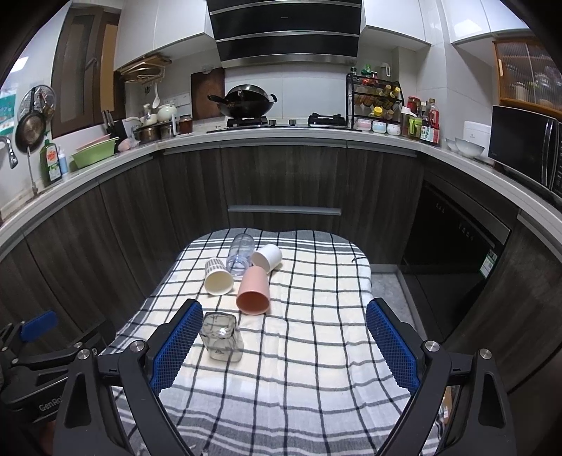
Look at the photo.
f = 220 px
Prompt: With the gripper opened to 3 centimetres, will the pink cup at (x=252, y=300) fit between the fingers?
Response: no

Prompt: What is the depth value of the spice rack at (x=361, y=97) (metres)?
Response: It's roughly 1.065 metres from the lens.

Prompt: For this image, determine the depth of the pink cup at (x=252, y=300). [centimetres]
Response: About 47.7 centimetres from the camera.

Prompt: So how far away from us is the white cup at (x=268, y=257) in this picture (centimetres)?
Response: Roughly 56.0 centimetres.

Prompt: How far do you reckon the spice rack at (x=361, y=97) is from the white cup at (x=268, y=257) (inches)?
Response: About 46.6 inches, straight-line.

